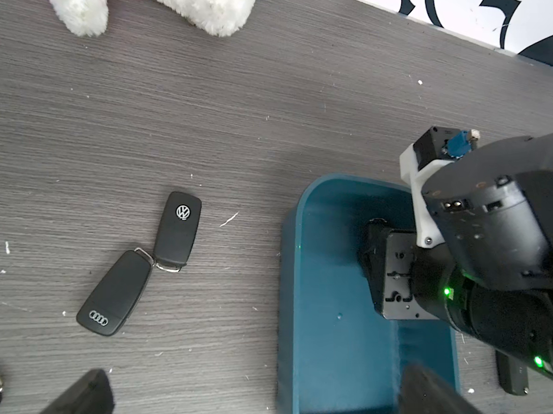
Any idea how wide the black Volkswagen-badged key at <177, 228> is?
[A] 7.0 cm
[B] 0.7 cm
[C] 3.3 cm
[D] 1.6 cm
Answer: [C]
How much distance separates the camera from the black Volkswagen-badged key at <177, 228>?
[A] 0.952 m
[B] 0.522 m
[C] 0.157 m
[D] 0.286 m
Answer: [D]
